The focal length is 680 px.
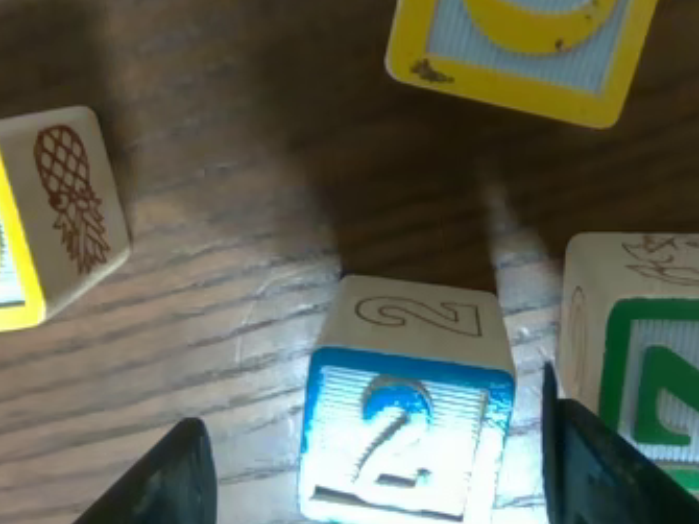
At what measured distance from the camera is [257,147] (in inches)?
4.73

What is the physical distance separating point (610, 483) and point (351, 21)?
79mm

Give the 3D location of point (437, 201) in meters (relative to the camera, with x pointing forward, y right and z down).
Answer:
(0.119, 0.016, -0.011)

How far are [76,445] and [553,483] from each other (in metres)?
0.098

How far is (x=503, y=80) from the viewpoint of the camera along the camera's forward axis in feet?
0.268

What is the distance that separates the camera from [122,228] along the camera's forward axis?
0.126m

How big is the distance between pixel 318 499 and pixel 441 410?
25 millimetres

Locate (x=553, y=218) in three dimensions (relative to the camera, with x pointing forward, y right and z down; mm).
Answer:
(117, 36, -8)

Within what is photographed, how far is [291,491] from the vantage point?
0.141 meters

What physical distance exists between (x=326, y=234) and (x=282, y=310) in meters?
0.017

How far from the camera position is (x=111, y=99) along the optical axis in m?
0.121

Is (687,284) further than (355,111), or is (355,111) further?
(355,111)

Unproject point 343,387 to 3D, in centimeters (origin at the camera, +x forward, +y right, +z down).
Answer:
(9.8, -0.1, 1.8)

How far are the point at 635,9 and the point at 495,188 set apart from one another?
4.4 cm

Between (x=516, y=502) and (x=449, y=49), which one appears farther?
(x=516, y=502)

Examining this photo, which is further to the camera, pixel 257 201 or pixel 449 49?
pixel 257 201

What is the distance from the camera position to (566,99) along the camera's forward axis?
0.081 m

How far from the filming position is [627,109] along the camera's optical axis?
0.362 ft

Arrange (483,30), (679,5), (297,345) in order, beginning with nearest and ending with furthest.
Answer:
(483,30)
(679,5)
(297,345)

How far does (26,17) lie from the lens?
0.387 feet

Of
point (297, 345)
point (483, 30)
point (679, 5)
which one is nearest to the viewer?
point (483, 30)

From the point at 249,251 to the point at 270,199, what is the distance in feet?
0.036

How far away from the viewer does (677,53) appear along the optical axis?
107mm
